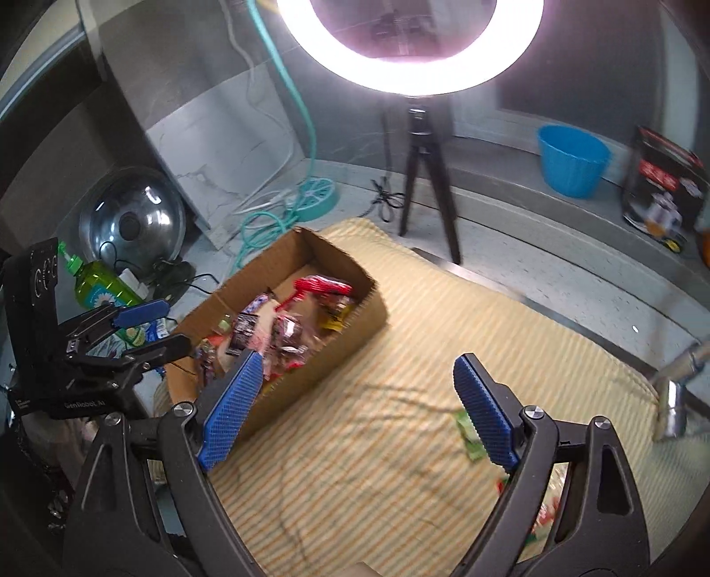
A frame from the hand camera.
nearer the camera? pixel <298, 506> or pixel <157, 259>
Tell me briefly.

Should be pixel <298, 506>.

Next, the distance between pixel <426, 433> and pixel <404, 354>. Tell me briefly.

roughly 8cm

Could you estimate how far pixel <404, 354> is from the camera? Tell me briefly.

About 27cm from the camera.

